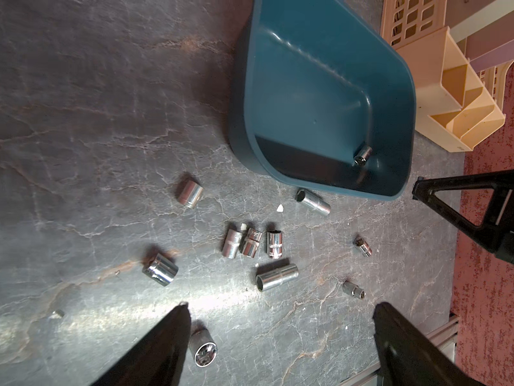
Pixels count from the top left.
the depth at the fat chrome socket at pixel [251, 244] (cm)? A rough figure will do. -> 21 centimetres.
Say whether the small chrome socket at pixel [351, 288] is less than 50 centimetres from the pincer tips. True or false? -> True.
Lateral offset, tool tip to the fat chrome socket at pixel [251, 244] (cm)? A rough figure will do. -> Left: 3 centimetres.
